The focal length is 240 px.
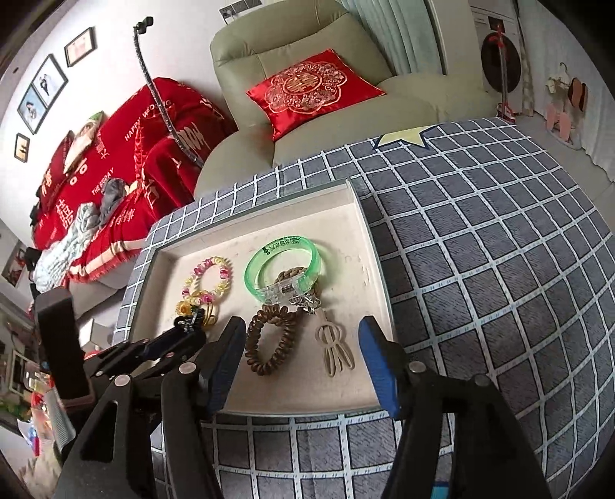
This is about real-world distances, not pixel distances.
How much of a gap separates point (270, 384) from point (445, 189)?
10.54 inches

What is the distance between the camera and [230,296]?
0.244m

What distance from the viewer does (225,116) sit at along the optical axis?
49.71 inches

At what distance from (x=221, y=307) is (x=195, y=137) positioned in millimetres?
1023

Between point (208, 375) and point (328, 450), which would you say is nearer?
point (208, 375)

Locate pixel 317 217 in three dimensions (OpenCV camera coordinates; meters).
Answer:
(0.018, -0.051, 0.266)

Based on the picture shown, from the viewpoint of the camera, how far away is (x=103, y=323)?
129.5cm

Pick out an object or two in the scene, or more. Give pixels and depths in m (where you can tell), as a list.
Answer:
- coil band [269, 342]
- tray [369, 250]
- checked cloth [481, 269]: 0.163 m

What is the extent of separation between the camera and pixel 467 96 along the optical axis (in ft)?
1.415

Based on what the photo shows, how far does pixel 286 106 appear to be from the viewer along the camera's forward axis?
67.5 cm

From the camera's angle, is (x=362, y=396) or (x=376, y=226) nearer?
(x=362, y=396)

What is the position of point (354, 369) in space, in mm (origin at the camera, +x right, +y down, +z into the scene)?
(40, 81, 162)

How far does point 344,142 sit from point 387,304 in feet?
1.615

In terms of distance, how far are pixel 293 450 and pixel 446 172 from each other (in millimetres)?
329

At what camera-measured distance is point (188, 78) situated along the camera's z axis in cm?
104.5

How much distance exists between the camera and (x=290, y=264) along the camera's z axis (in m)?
0.239

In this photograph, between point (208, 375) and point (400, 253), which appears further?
point (400, 253)

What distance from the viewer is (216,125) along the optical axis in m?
1.128
